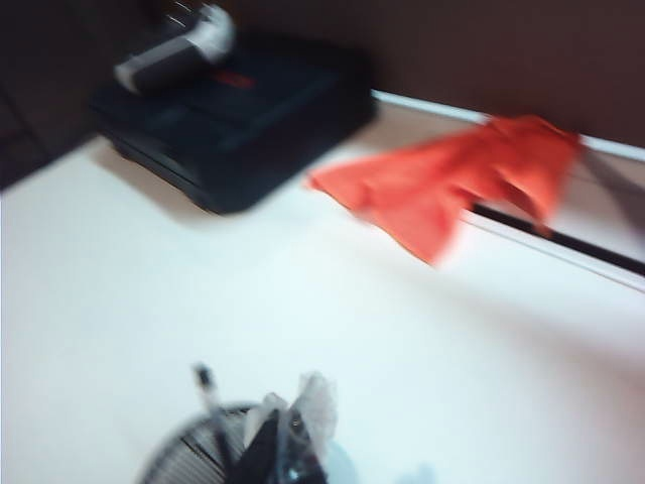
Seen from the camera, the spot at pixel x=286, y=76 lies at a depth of 57.5 cm.
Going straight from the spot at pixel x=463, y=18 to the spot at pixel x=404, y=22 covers 7.8 cm.
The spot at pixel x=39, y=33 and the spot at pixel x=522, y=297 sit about 244.1 cm from each other.
